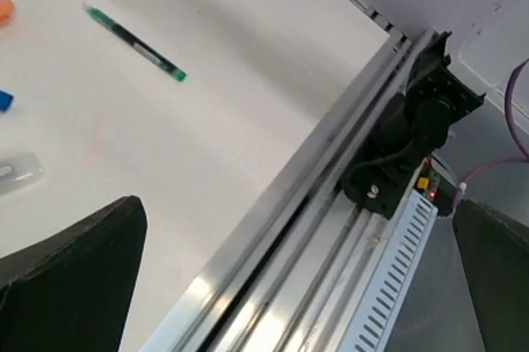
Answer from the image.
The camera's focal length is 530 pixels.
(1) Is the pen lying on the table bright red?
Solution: No, the pen is green and dark, with a clear section.
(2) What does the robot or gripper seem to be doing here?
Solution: It seems to be reaching over a table with a few small items on it, perhaps to pick one up.
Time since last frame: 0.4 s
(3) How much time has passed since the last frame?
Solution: 0.4 s
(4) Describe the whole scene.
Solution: A white table holds a green pen and a few other items that are partly cut off at the left edge. Metal rails run along the table's edge, with a black mechanical device, a slotted white strip and a purple cable beside them. Two dark gripper fingers show at the lower left and right.
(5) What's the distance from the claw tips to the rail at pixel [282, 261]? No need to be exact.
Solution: About 34 cm from the rail at pixel [282, 261].
